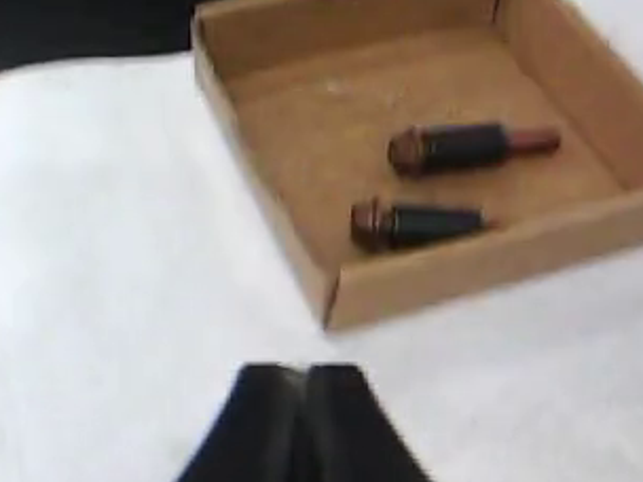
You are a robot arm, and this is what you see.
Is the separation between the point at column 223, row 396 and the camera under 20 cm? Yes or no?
no
